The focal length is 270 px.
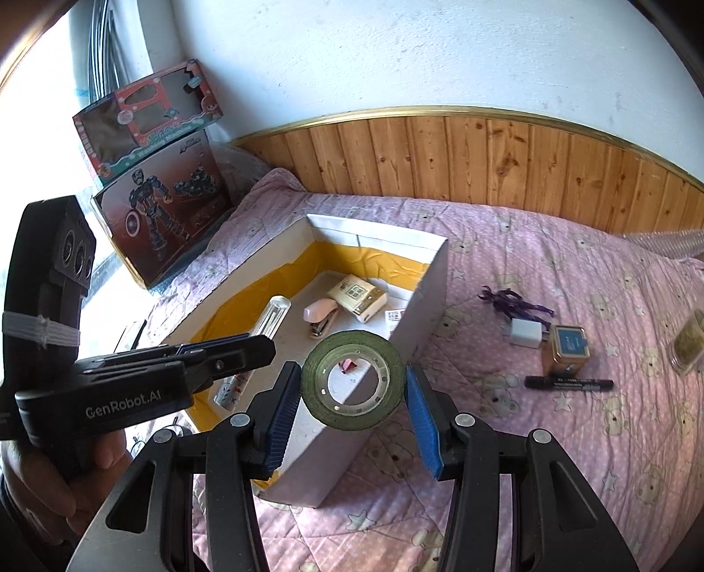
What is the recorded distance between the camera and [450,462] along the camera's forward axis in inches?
2.52

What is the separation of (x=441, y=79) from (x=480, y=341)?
0.513 meters

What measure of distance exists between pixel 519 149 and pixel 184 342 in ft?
2.230

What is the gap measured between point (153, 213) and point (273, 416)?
2.651ft

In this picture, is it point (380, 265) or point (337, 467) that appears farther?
point (380, 265)

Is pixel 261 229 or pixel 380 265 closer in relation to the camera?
pixel 380 265

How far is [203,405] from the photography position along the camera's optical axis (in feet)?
0.971

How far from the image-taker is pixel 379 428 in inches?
10.74

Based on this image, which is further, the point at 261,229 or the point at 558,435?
the point at 261,229

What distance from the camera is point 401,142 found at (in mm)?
550

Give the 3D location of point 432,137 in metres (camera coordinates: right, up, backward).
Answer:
(0.179, 0.357, -0.505)

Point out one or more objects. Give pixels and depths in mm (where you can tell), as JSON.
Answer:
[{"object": "box", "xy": [429, 282], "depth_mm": 267}, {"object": "tape roll", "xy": [352, 385]}]

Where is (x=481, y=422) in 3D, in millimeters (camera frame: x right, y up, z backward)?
(42, -41, -75)

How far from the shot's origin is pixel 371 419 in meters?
0.109

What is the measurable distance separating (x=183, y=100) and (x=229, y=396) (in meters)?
0.963

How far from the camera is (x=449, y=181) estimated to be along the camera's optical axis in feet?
1.851

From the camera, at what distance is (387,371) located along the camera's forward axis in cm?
11.8

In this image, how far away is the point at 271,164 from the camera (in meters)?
0.775
